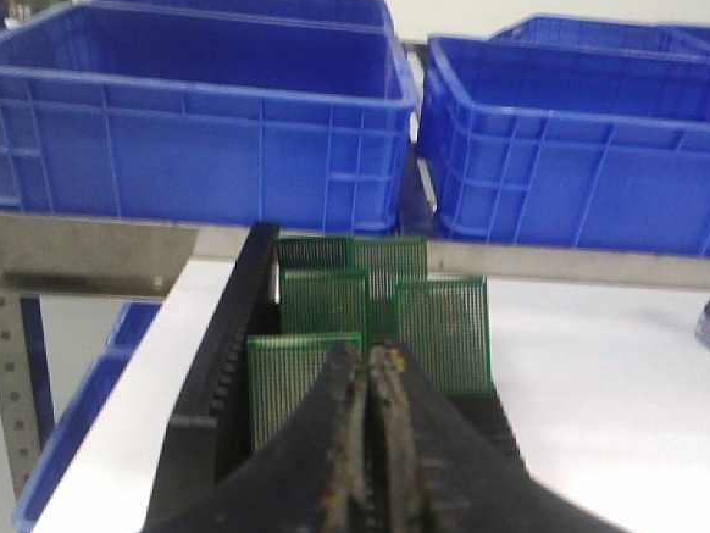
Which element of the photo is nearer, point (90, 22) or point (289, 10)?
point (90, 22)

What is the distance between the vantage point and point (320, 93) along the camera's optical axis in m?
0.816

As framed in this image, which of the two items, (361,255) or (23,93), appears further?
(23,93)

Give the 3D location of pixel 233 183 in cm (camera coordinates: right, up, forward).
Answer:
(-11.6, 8.0, 57.6)

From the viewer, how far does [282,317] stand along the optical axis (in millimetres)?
395

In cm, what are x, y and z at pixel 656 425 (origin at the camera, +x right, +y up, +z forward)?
(21.3, -11.2, 42.8)

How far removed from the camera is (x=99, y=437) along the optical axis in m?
0.376

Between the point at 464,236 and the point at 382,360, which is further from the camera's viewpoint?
the point at 464,236

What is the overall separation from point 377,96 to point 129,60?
0.330 meters

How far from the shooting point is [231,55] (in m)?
0.794

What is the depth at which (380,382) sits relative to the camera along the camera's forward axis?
0.329ft

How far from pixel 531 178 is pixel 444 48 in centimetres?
29.2

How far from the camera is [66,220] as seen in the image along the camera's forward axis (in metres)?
0.579

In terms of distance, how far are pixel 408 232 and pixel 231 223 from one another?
7.09 inches

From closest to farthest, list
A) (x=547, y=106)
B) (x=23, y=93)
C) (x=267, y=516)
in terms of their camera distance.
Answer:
(x=267, y=516), (x=23, y=93), (x=547, y=106)

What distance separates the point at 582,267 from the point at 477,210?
0.426 ft

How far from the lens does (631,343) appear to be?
0.527 m

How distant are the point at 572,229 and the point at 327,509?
1.974ft

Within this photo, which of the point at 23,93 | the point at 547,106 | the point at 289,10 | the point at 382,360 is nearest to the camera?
the point at 382,360

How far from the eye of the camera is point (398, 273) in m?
0.444

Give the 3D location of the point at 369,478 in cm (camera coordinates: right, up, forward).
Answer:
(0.2, -3.5, 10.1)

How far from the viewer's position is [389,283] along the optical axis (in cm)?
44.4

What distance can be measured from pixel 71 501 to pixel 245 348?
0.126m
